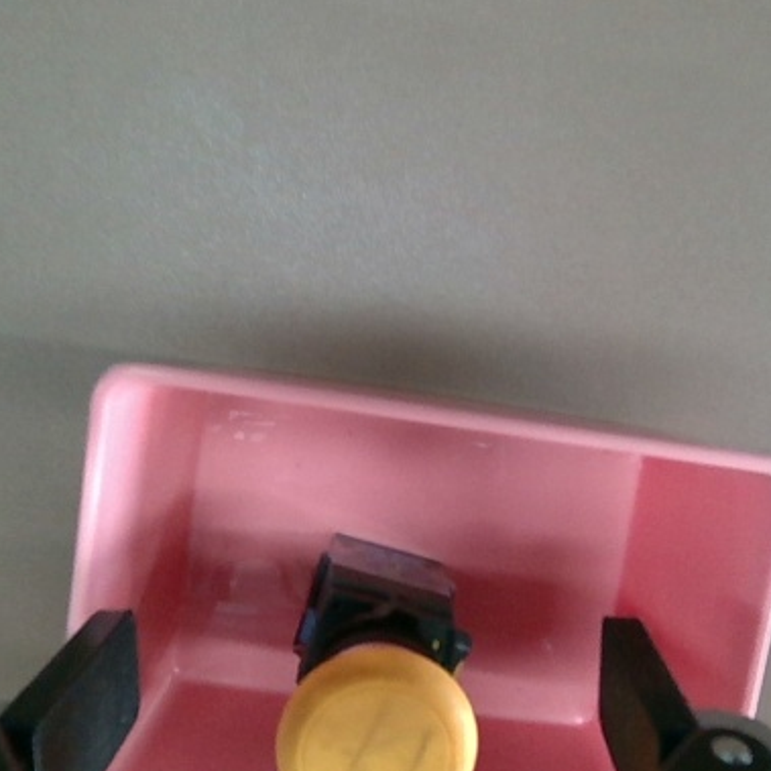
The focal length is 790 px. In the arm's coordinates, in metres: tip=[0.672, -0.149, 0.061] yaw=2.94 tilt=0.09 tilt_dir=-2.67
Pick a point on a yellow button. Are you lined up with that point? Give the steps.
Yellow button: pixel (379, 727)
Where the gripper would land: (376, 635)
Offset right in the image ≈ 0.000 m
Offset up in the image ≈ -0.011 m
Image right, in the arm's axes = (cos(yaw), sin(yaw)) = (cos(2.94), sin(2.94)) = (-0.980, 0.200)
Image up, in the arm's axes = (-sin(yaw), cos(yaw)) = (-0.200, -0.980)
Move = offset right × image right + offset up × image up = 0.000 × (-0.980, 0.200) + (-0.011) × (-0.200, -0.980) = (0.002, 0.011) m
New position = tip + move = (0.672, -0.149) + (0.002, 0.011) = (0.674, -0.138) m
Length of the move = √(0.002² + 0.011²) = 0.011 m
Lined up (within 0.02 m)? 0.011 < 0.02, so yes
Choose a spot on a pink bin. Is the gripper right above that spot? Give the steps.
Pink bin: pixel (222, 477)
Where the gripper would land: (376, 635)
Offset right in the image ≈ -0.042 m
Offset up in the image ≈ 0.020 m
Image right, in the arm's axes = (cos(yaw), sin(yaw)) = (cos(2.94), sin(2.94)) = (-0.980, 0.200)
Image up, in the arm's axes = (-sin(yaw), cos(yaw)) = (-0.200, -0.980)
Move = offset right × image right + offset up × image up = -0.042 × (-0.980, 0.200) + 0.020 × (-0.200, -0.980) = (0.037, -0.028) m
New position = tip + move = (0.672, -0.149) + (0.037, -0.028) = (0.709, -0.177) m
Length of the move = √(0.037² + (-0.028)²) = 0.046 m
Lined up (within 0.02 m)? 0.046 ≥ 0.02, so no
